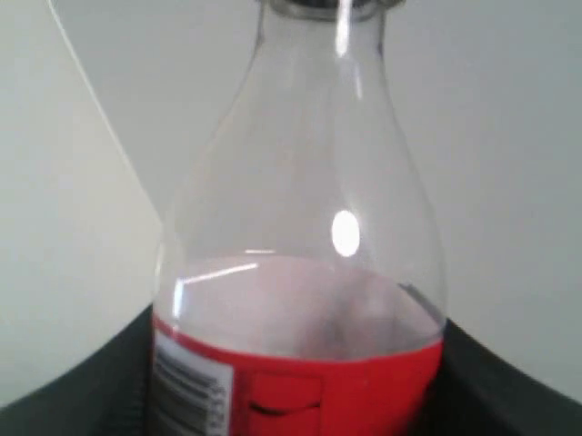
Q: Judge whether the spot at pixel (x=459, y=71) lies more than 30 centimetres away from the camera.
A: Yes
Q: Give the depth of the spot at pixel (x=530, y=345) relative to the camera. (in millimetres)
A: It's roughly 461 millimetres from the lens.
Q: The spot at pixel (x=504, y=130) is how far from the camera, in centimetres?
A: Close to 38.3 centimetres.
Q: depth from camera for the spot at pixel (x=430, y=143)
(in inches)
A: I'd say 16.7 inches.
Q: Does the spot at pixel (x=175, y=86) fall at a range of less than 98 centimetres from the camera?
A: Yes
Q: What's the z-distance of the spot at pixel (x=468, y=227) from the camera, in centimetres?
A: 44.2 centimetres or so.
